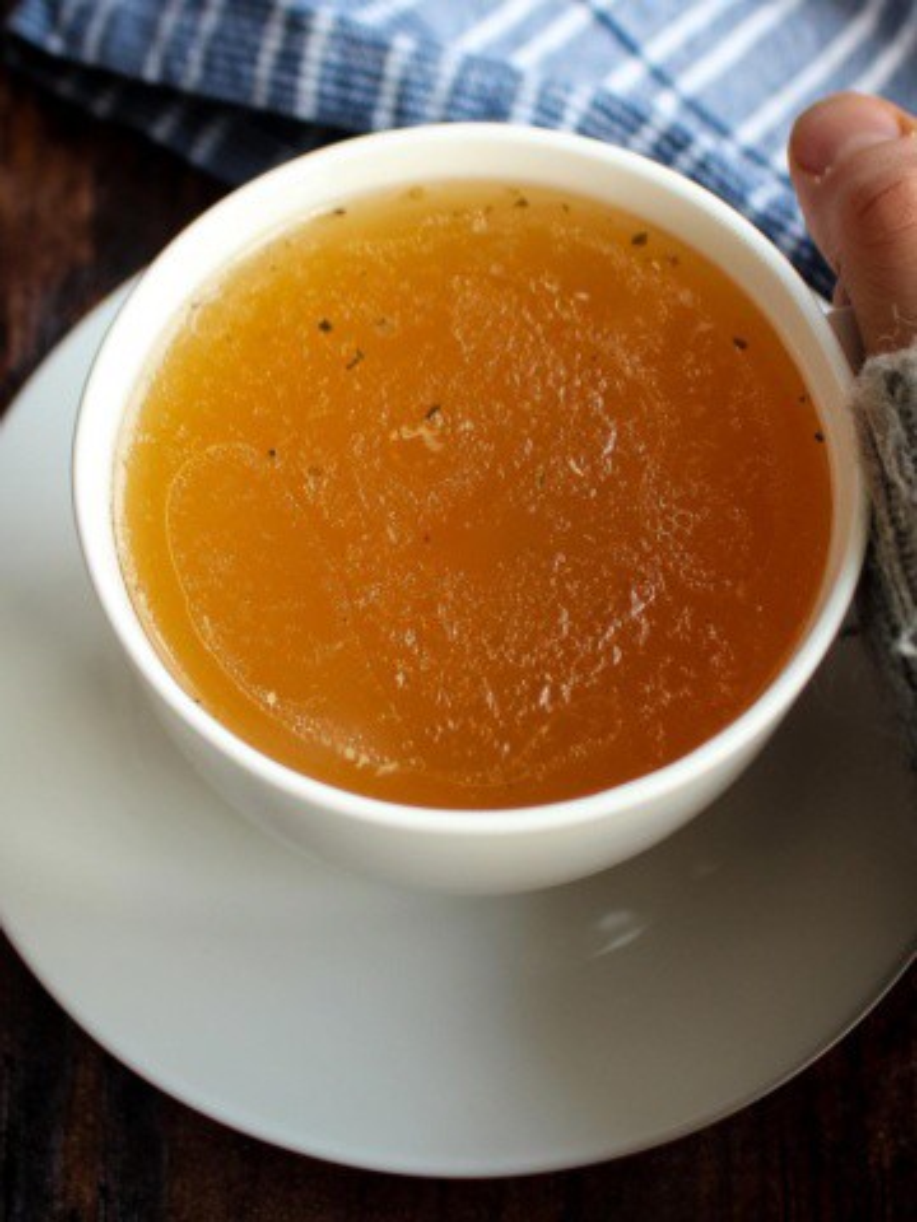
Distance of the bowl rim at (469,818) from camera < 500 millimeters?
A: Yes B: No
A: Yes
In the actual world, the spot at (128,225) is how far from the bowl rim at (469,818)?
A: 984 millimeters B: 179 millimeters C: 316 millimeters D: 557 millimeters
B: 179 millimeters
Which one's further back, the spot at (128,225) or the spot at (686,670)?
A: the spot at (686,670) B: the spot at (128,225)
B: the spot at (128,225)
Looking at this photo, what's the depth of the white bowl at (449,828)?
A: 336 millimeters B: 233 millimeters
A: 336 millimeters
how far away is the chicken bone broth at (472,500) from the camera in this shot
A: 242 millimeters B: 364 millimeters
B: 364 millimeters
